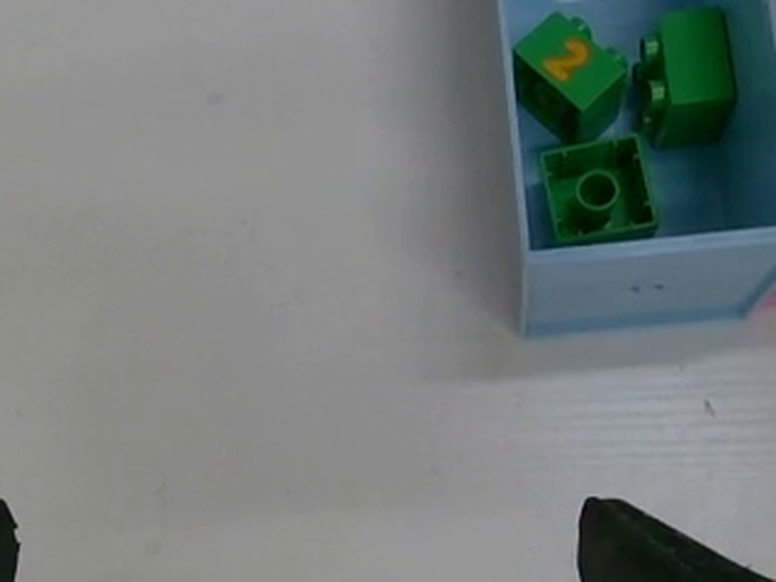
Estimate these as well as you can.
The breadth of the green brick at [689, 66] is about 3 centimetres.
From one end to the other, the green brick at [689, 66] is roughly 4 centimetres.
